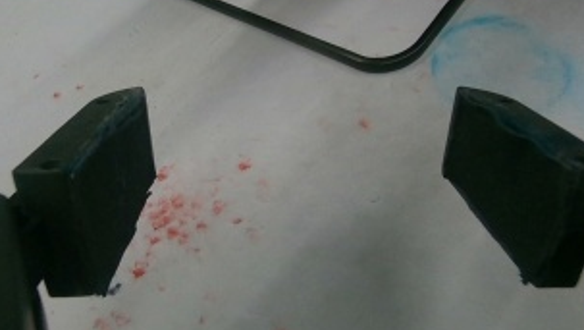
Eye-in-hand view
how far away is pixel (486, 305) from the camera in this shot
Give it in millimetres. A rough figure will do. Just the number.
116

Tell me the distance from the viewpoint to pixel (494, 55). Give it in millimetres. A rough figure will do. Just the number.
154

Please determine how far apart pixel (232, 232) and pixel (575, 315) are. Give it in millimetres. A rough figure will do. Just the number.
98

How far is pixel (575, 315) from where the picture was taken? Give it in millimetres. A rough figure will do. Just the number.
110

Figure out the depth difference between pixel (232, 76) and the closer pixel (232, 232)
Give it in millimetres. A rough figure will do. Just the number.
36

Who's closer to the camera, pixel (160, 317) or pixel (378, 24)?
pixel (160, 317)

